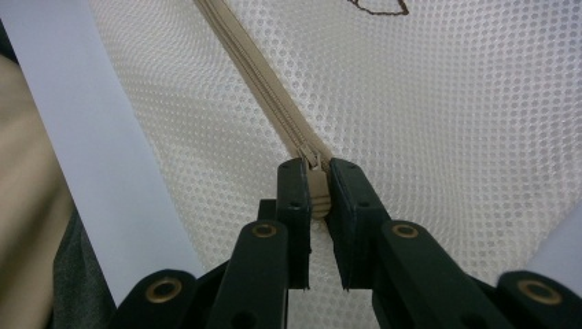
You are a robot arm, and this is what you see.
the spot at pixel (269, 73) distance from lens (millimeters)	119
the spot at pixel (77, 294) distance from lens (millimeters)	196
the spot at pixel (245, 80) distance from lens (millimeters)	125
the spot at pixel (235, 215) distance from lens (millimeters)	116
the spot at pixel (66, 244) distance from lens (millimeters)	204
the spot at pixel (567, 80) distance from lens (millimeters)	146
